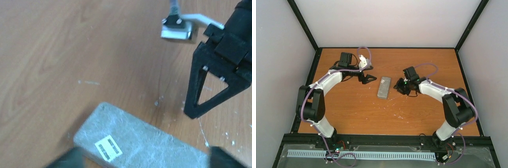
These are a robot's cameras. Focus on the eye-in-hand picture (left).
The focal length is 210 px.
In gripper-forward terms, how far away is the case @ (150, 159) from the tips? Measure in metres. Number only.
0.098
